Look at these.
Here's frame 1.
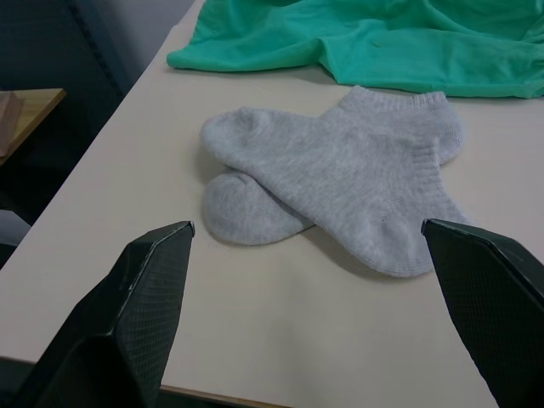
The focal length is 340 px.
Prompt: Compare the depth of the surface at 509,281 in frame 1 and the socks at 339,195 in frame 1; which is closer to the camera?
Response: surface at 509,281 in frame 1

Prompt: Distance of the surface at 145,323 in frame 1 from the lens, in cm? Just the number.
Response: 6

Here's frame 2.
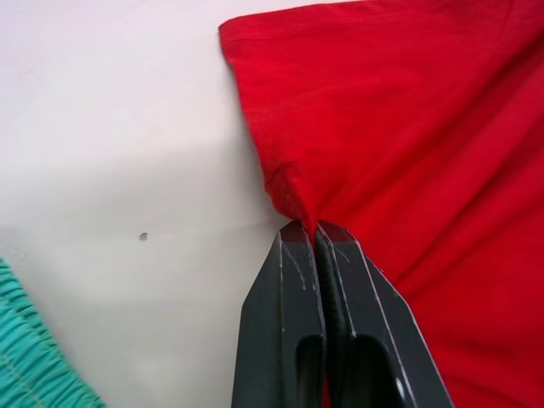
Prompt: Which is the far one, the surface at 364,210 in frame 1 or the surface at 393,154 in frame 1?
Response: surface at 393,154 in frame 1

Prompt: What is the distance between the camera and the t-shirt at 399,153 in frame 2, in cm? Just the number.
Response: 11

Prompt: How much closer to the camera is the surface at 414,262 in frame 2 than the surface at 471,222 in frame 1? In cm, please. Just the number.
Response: 8

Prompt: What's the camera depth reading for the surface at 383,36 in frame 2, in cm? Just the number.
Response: 16

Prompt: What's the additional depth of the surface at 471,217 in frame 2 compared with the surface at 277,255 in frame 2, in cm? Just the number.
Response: 3

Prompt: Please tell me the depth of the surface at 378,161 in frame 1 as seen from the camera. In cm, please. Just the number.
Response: 22

